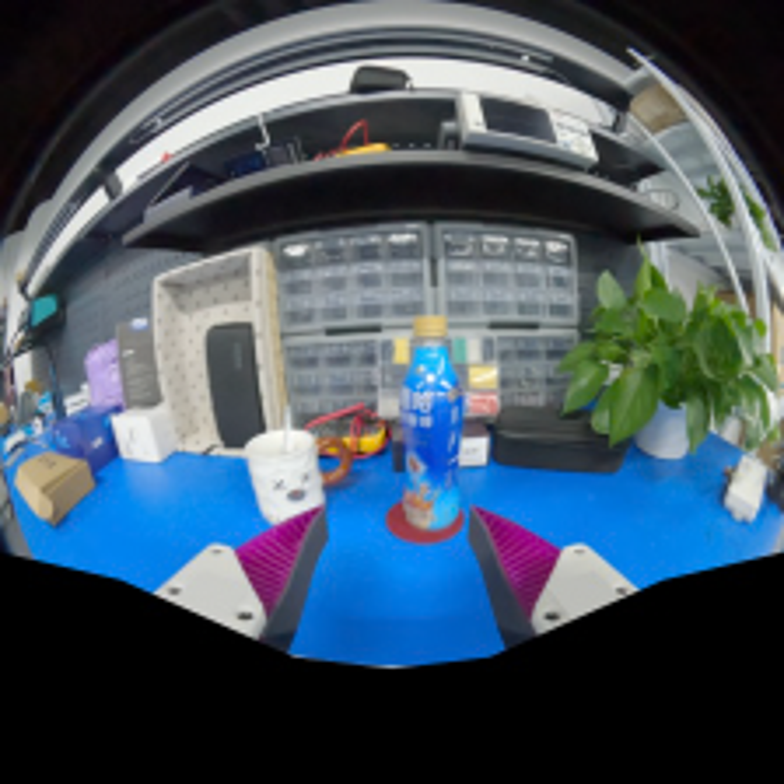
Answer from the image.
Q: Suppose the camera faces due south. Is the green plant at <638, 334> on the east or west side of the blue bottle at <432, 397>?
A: West
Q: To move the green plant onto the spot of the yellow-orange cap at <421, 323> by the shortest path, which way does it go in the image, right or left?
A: Left
